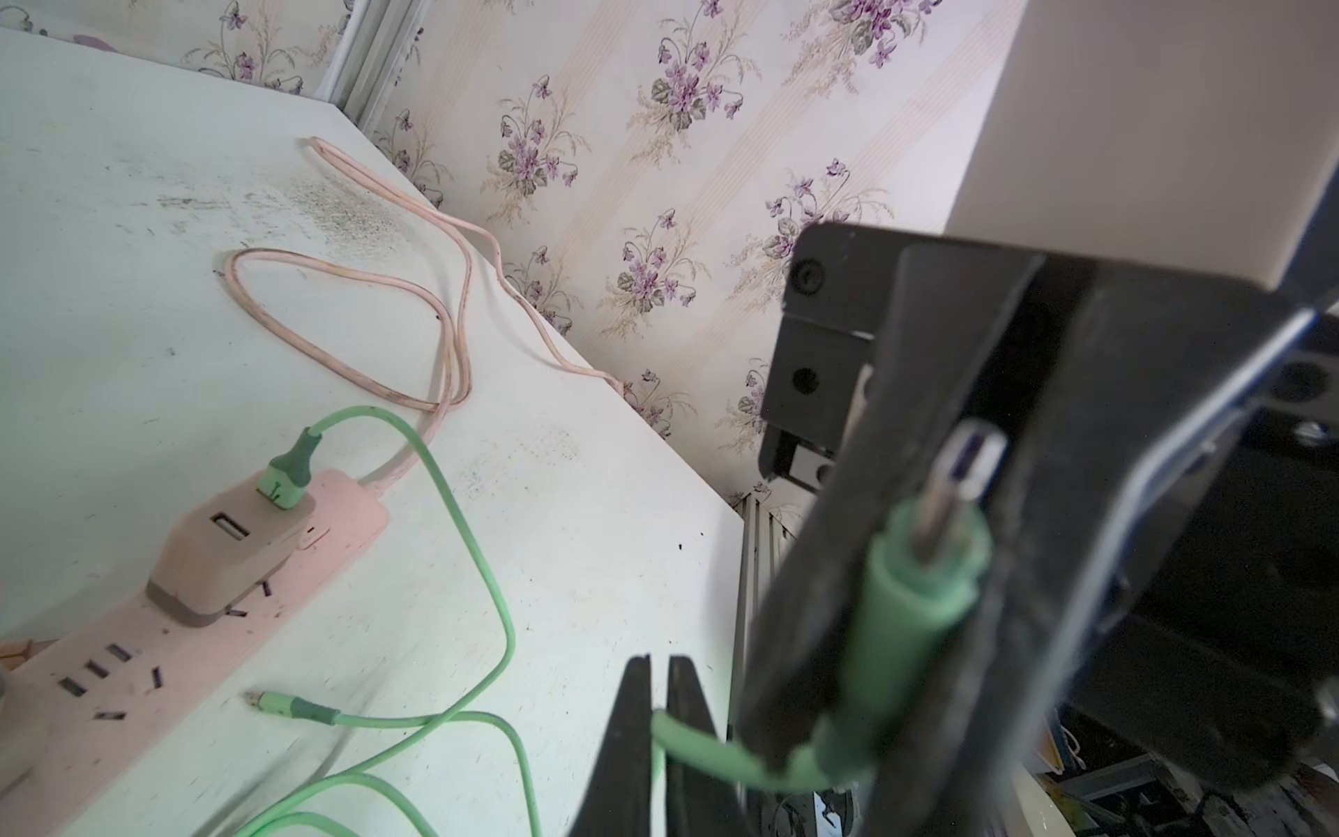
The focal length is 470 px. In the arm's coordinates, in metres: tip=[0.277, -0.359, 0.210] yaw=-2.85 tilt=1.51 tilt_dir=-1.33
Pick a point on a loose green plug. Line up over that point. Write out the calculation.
Loose green plug: pixel (291, 704)
Spot straight below the gripper: below the picture
Error right in the picture ≈ -0.050 m
Error up in the picture ≈ 0.060 m
Picture right, in the arm's axes = (cos(yaw), sin(yaw)) = (cos(-2.85), sin(-2.85)) = (-0.958, -0.287)
Picture up, in the arm's axes = (-sin(yaw), cos(yaw)) = (0.287, -0.958)
Move = error right · picture right + error up · picture up = -0.050 · (-0.958, -0.287) + 0.060 · (0.287, -0.958) = (0.065, -0.043) m
New position = tip + move = (0.277, -0.359) + (0.065, -0.043) = (0.342, -0.402) m
Length of the move = √(0.065² + (-0.043)²) = 0.078 m
Lined up already (within 0.02 m)? 0.078 ≥ 0.02, so no
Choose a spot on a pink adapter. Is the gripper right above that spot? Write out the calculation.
Pink adapter: pixel (232, 543)
Spot straight below the gripper: below the picture
Error right in the picture ≈ -0.098 m
Error up in the picture ≈ 0.068 m
Picture right, in the arm's axes = (cos(yaw), sin(yaw)) = (cos(-2.85), sin(-2.85)) = (-0.958, -0.287)
Picture up, in the arm's axes = (-sin(yaw), cos(yaw)) = (0.287, -0.958)
Move = error right · picture right + error up · picture up = -0.098 · (-0.958, -0.287) + 0.068 · (0.287, -0.958) = (0.113, -0.037) m
New position = tip + move = (0.277, -0.359) + (0.113, -0.037) = (0.390, -0.396) m
Length of the move = √(0.113² + (-0.037)²) = 0.119 m
Lined up (within 0.02 m)? 0.119 ≥ 0.02, so no
